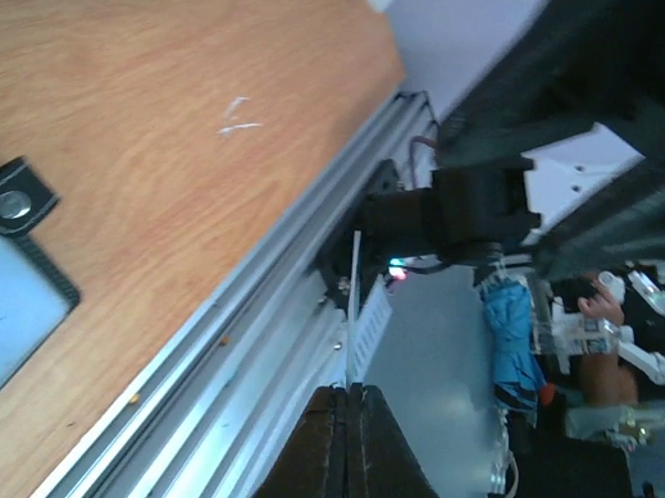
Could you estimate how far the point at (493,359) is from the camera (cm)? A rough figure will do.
81 centimetres
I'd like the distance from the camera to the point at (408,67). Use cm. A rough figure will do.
69 centimetres
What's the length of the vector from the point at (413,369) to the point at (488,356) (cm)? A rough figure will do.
32 centimetres
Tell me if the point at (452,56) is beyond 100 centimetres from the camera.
no
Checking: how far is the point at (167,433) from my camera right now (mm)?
266 millimetres
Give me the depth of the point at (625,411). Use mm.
3061 millimetres
